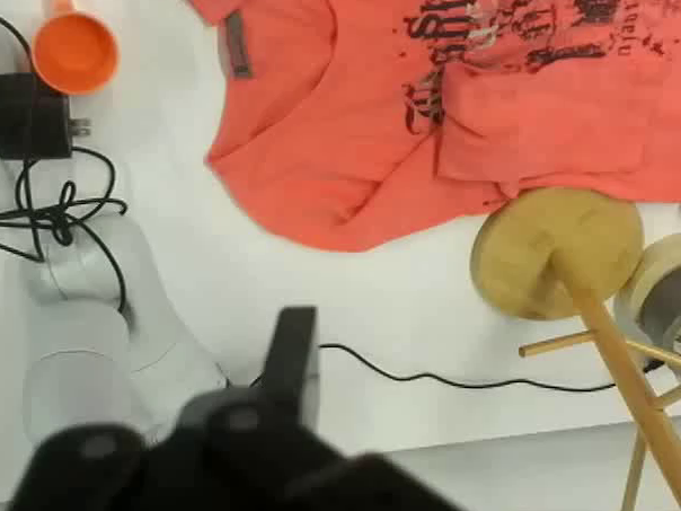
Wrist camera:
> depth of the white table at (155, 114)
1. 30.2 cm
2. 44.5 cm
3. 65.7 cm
3
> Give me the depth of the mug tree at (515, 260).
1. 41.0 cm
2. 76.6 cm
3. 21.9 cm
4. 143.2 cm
2
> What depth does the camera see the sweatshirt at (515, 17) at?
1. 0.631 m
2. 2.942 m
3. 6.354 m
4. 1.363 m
1
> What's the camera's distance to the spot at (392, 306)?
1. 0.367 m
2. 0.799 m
2
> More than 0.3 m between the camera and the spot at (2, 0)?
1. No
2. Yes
2
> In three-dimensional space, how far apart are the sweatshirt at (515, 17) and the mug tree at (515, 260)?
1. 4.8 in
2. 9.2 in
2
